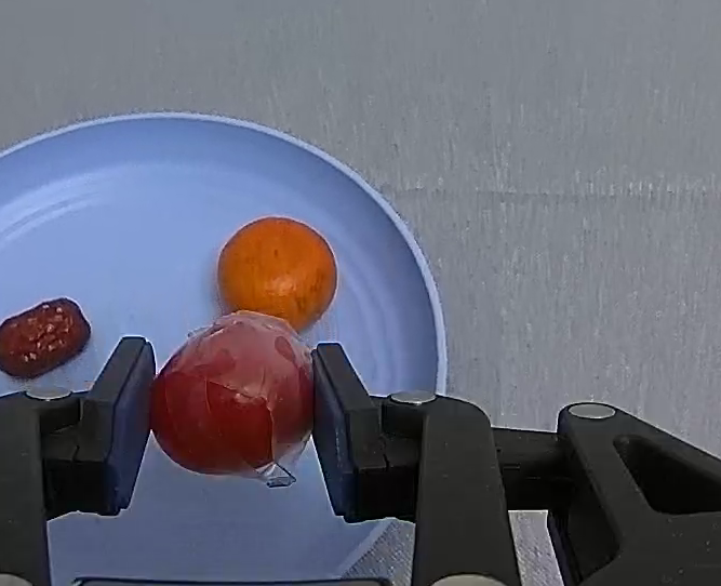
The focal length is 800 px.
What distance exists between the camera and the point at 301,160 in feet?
0.934

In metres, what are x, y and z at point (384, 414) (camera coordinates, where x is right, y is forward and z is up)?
(0.004, 0.113, -0.017)

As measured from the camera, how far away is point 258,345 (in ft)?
0.451

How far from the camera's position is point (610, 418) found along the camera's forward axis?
0.096 metres

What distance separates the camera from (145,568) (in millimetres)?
219

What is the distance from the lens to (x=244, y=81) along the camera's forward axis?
345 millimetres

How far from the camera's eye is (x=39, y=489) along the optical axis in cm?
7.6

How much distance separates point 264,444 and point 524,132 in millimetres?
230

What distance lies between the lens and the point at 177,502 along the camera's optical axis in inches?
9.17

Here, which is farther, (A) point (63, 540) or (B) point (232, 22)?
(B) point (232, 22)

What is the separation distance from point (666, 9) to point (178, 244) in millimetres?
267

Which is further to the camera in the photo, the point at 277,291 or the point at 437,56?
the point at 437,56

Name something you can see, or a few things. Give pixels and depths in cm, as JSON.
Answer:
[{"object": "red date", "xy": [39, 335], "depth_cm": 24.7}, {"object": "wrapped red fruit", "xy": [234, 397], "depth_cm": 13.0}, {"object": "tangerine", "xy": [277, 268], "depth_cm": 25.1}]

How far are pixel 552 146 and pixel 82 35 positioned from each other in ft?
0.752

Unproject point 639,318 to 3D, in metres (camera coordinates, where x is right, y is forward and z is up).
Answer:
(0.098, 0.274, -0.011)

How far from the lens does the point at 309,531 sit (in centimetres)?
22.5

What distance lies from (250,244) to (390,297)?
0.159 ft

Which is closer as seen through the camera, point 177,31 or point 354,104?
point 354,104
